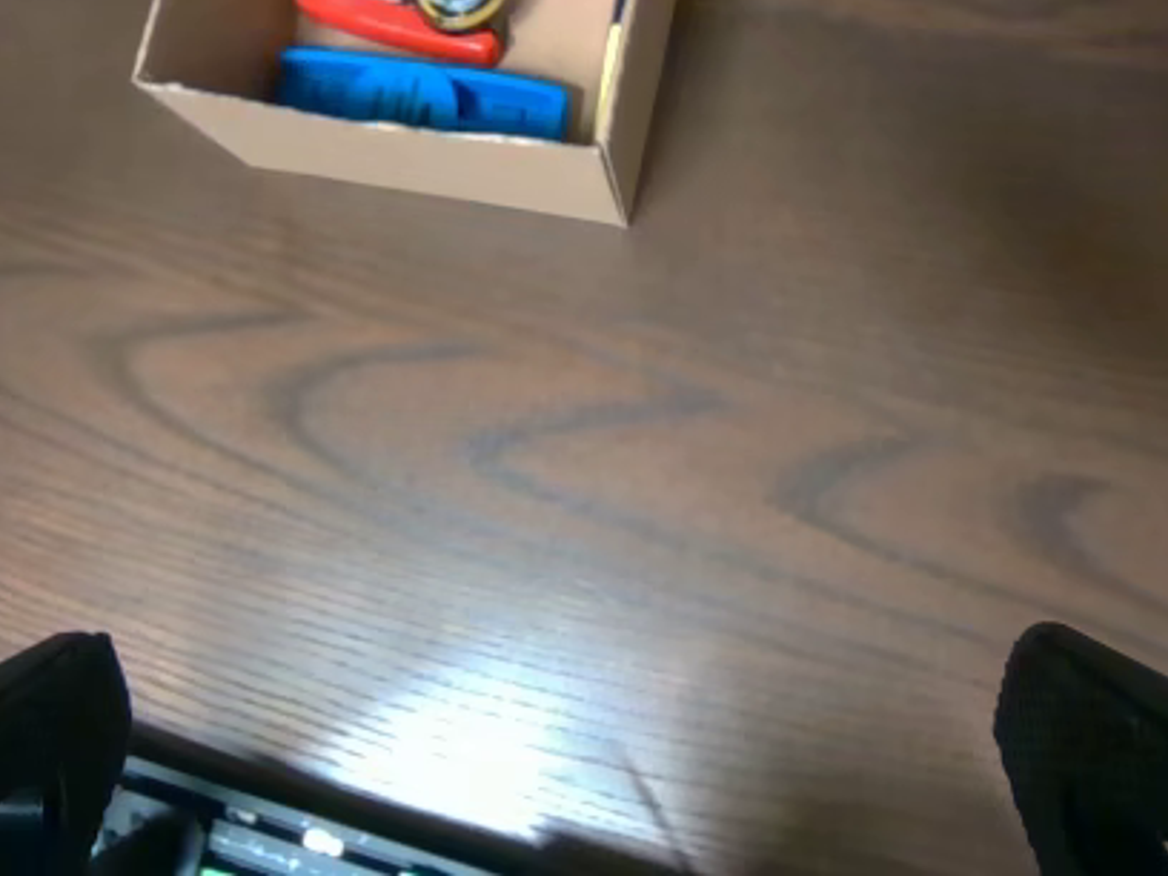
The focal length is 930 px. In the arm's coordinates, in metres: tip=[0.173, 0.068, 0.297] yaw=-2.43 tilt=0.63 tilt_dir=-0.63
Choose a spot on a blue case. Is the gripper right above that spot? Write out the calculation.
Blue case: at (342, 84)
Spot straight below the gripper: (672, 568)
Offset right in the picture ≈ -0.148 m
Offset up in the picture ≈ 0.219 m
Picture right, in the arm's axes = (cos(yaw), sin(yaw)) = (cos(-2.43), sin(-2.43)) = (-0.757, -0.653)
Picture up, in the arm's axes = (-sin(yaw), cos(yaw)) = (0.653, -0.757)
Move = offset right * picture right + offset up * picture up = -0.148 * (-0.757, -0.653) + 0.219 * (0.653, -0.757) = (0.255, -0.069) m
Goal = tip + move = (0.173, 0.068) + (0.255, -0.069) = (0.428, -0.001) m
Distance to move = sqrt(0.255^2 + (-0.069)^2) = 0.264 m
Lined up (within 0.02 m)? 0.264 >= 0.02, so no
